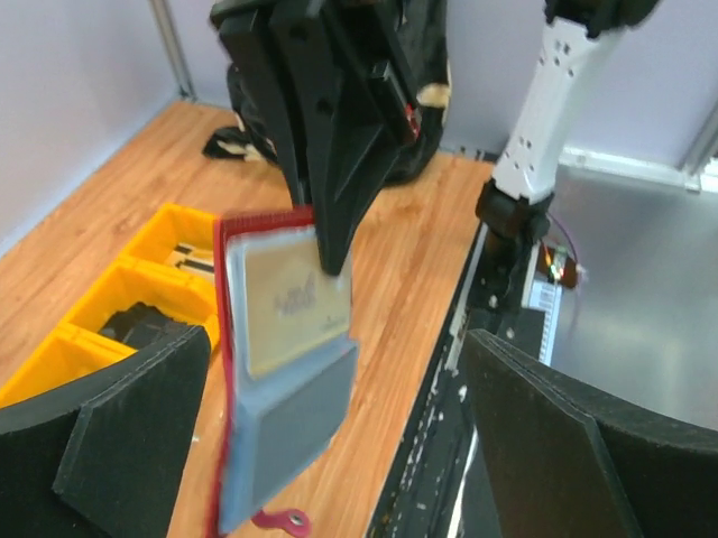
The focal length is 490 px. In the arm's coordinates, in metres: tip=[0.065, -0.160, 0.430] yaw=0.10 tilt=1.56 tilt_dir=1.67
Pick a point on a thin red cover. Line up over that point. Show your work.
Thin red cover: pixel (247, 223)
Spot straight below the gripper: below the image
Gap right in the image ≈ -0.034 m
Gap up in the image ≈ 0.059 m
Image right, in the arm's axes = (cos(yaw), sin(yaw)) = (cos(0.10), sin(0.10)) = (0.995, 0.100)
Image up, in the arm's axes = (-sin(yaw), cos(yaw)) = (-0.100, 0.995)
Move = gap right × image right + gap up × image up = -0.034 × (0.995, 0.100) + 0.059 × (-0.100, 0.995) = (-0.040, 0.055) m
Target = tip + move = (0.065, -0.160) + (-0.040, 0.055) = (0.025, -0.105) m
Length of the move = √((-0.040)² + 0.055²) = 0.068 m
Lined up already (within 0.02 m)? 0.068 ≥ 0.02, so no
